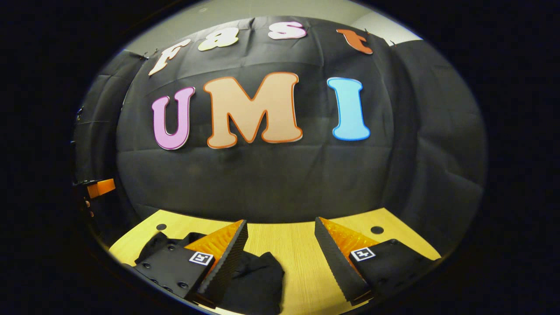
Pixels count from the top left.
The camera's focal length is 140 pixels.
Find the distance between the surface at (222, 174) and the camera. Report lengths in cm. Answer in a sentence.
Relative to the camera, the surface at (222, 174) sits at a depth of 53.3 centimeters.
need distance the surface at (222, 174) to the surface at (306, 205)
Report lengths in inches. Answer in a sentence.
The segment joining the surface at (222, 174) and the surface at (306, 205) has a length of 14.2 inches.
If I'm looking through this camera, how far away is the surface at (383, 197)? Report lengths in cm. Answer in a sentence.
The surface at (383, 197) is at a depth of 56.8 centimeters.
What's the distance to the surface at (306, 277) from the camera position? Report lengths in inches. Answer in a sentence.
Measured from the camera, the surface at (306, 277) is 9.8 inches away.
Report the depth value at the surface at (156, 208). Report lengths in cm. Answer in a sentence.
Relative to the camera, the surface at (156, 208) sits at a depth of 54.0 centimeters.
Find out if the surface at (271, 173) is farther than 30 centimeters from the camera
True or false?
true
